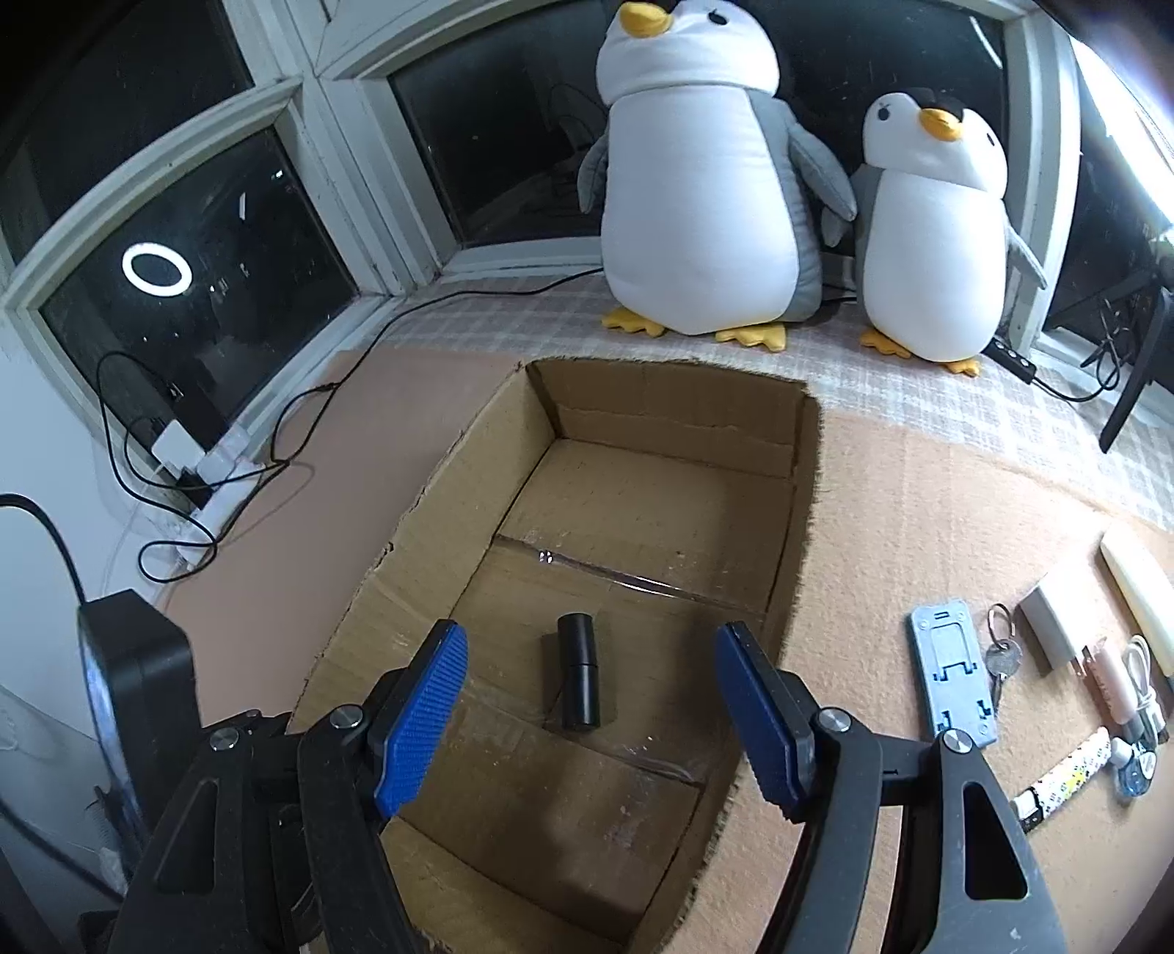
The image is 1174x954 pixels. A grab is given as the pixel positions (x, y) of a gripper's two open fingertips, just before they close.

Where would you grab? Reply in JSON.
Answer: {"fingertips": [[542, 675], [621, 669]]}

